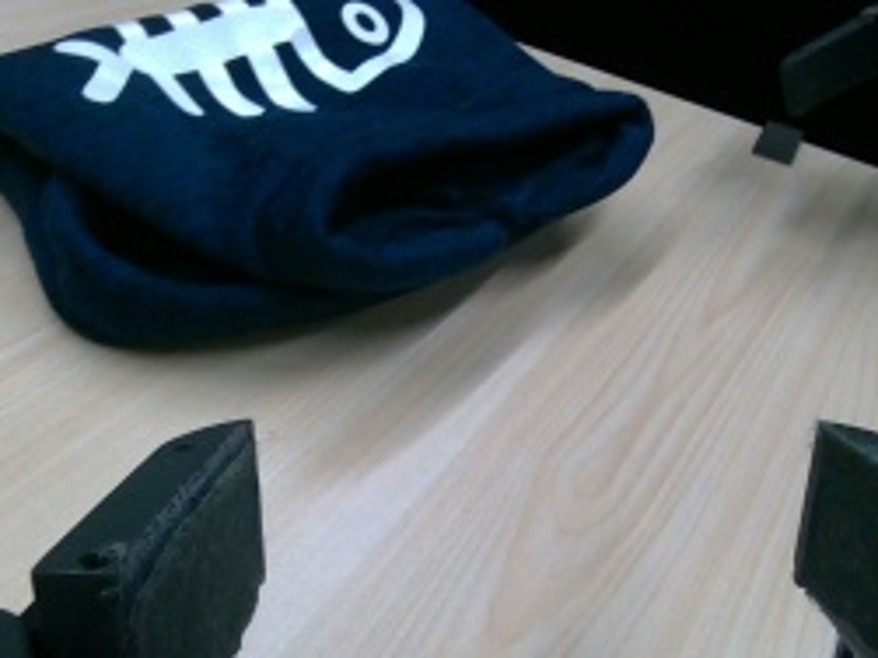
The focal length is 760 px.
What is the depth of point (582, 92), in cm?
27.0
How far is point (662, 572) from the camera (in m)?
0.19
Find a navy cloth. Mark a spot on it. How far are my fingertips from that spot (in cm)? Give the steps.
Where the fingertips would meet: at (530, 470), depth: about 11.4 cm
Navy cloth: at (260, 162), depth: about 21.5 cm
Ahead = object depth - fingertip depth = 21.5 - 11.4 = 10.1 cm
Right of the fingertips: about -6.8 cm
Down from the fingertips: about -8.1 cm
Straight-line distance = sqrt(ahead^2 + right^2 + down^2) = sqrt(10.1^2 + (-6.8)^2 + (-8.1)^2) = 14.6 cm
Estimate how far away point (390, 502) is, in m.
0.19
